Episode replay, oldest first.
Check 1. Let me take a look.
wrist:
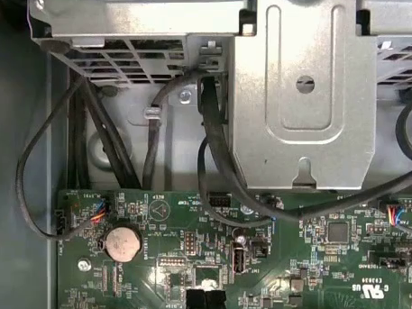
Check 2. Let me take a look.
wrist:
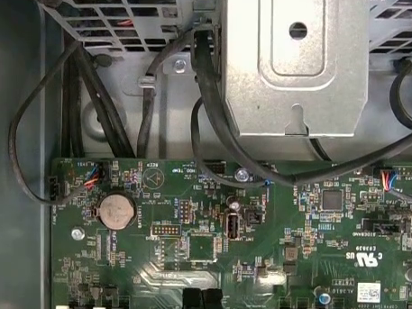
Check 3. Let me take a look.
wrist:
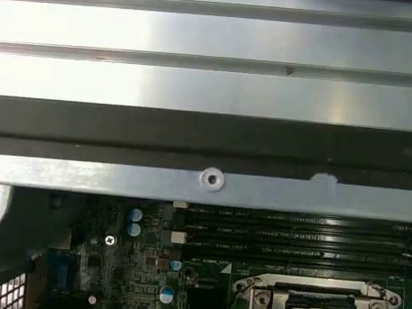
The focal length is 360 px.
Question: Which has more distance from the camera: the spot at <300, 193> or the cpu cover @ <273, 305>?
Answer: the cpu cover @ <273, 305>

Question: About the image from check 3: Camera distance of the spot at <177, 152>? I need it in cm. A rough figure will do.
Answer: 7 centimeters

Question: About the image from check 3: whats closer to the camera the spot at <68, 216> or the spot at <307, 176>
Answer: the spot at <307, 176>

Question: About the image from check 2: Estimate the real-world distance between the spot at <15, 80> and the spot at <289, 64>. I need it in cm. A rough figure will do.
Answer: 13 centimeters

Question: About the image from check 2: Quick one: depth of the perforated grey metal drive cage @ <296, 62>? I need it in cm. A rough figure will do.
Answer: 12 centimeters

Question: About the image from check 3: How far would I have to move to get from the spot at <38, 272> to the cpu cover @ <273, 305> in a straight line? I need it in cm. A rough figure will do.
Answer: 14 centimeters

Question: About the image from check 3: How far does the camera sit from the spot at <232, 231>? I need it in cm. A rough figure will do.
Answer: 22 centimeters

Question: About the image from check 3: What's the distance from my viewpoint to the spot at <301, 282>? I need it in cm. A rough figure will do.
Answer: 22 centimeters

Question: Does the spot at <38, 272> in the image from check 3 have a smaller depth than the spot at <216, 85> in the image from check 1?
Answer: nope

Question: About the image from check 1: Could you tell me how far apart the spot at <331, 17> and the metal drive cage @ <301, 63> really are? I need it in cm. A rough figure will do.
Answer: 2 centimeters

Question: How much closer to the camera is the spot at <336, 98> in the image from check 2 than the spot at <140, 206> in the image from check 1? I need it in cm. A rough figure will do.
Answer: 8 centimeters

